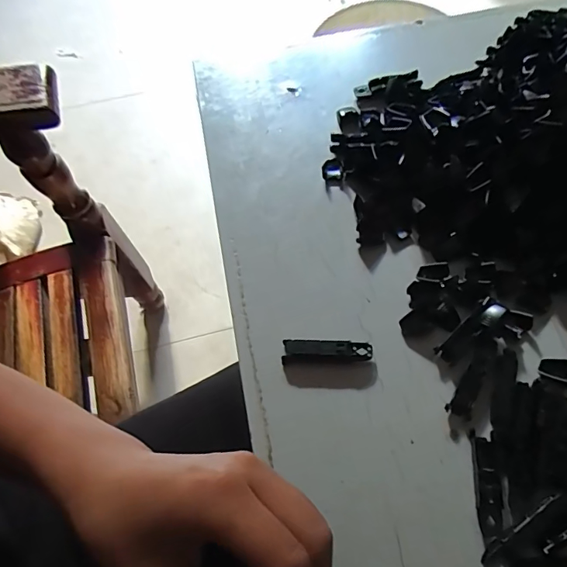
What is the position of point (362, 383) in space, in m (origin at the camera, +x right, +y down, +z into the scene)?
(0.057, 0.072, 0.311)

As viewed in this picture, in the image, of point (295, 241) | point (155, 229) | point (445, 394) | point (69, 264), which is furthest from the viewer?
point (155, 229)

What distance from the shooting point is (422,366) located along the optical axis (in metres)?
0.313

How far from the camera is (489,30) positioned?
1.612 feet

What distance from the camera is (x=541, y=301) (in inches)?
12.84

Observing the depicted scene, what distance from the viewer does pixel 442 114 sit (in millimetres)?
389

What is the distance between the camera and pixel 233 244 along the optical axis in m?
0.388

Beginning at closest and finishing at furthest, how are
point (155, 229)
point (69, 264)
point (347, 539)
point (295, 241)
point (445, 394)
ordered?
point (347, 539)
point (445, 394)
point (295, 241)
point (69, 264)
point (155, 229)

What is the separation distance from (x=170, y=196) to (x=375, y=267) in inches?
39.83

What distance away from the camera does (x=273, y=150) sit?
447mm

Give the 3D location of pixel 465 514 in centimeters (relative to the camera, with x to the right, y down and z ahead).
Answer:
(11.5, 14.5, 25.5)

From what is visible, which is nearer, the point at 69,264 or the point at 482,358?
the point at 482,358

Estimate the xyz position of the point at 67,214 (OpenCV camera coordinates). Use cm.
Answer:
(-31.4, -9.5, 72.8)

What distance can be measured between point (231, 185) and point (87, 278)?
0.388 m

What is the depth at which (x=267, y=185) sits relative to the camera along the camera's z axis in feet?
1.382

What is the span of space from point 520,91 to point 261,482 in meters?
0.370

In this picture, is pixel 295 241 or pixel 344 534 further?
pixel 295 241

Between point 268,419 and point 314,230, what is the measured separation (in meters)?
0.163

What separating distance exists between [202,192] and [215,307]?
38.6cm

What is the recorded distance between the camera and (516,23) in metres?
0.495

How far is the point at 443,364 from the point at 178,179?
44.53 inches

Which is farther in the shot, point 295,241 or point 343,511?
point 295,241

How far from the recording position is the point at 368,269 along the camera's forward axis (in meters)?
0.364
